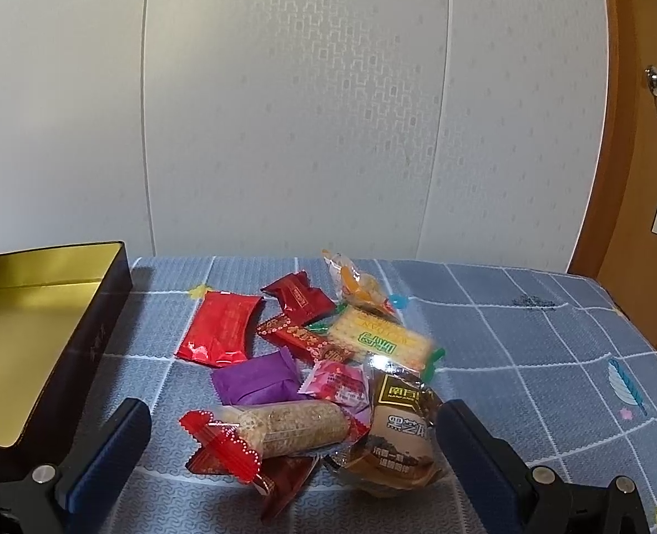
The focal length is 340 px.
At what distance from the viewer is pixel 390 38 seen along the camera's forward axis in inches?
14.46

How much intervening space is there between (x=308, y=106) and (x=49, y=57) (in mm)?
387

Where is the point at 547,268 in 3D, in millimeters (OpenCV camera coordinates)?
(430, -8, 567)

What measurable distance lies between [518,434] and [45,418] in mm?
335

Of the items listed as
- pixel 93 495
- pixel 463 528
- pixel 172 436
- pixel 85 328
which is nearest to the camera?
pixel 93 495

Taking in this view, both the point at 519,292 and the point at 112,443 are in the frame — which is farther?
the point at 519,292

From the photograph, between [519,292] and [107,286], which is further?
[519,292]

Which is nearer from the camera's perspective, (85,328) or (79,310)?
(85,328)

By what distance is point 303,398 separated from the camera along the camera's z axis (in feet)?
0.70

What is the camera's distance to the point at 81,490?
48 millimetres

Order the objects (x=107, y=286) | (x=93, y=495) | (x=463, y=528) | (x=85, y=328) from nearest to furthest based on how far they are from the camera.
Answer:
(x=93, y=495), (x=463, y=528), (x=85, y=328), (x=107, y=286)

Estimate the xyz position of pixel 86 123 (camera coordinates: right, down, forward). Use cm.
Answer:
(-32.3, -21.0, 35.2)

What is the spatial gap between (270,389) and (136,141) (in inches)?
14.61

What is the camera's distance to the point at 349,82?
0.39m

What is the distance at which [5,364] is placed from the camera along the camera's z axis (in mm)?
203

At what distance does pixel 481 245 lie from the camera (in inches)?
20.61

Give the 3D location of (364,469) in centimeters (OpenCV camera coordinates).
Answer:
(2.2, 10.7, 15.8)

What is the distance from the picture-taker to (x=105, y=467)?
0.06 meters

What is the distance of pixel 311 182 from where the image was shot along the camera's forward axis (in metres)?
0.45

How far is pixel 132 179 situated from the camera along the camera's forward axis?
15.83 inches

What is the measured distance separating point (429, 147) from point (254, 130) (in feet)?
0.77

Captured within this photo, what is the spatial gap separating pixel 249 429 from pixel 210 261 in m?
0.30

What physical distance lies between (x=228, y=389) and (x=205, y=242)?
29.4 centimetres
